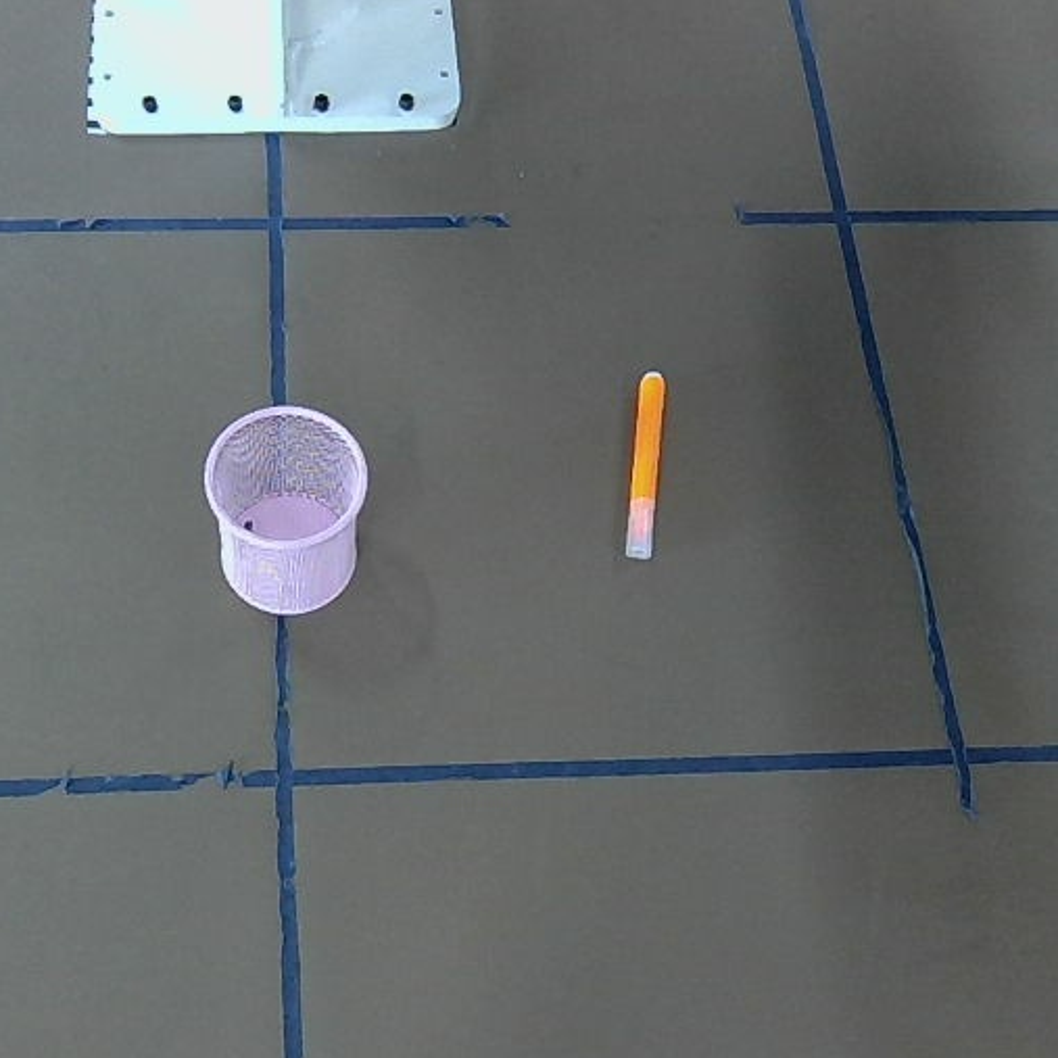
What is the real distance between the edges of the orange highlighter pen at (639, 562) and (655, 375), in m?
0.132
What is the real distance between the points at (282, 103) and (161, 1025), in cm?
62.3
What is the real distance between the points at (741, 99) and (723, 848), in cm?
56.8
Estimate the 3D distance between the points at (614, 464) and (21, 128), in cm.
48.2
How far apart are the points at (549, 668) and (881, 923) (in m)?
0.237
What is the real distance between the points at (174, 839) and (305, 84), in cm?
54.8
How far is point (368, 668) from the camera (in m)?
0.863
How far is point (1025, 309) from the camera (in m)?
0.998
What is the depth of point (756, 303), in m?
0.986
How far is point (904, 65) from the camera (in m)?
1.078
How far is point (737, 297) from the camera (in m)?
0.989
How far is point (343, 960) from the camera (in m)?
0.791
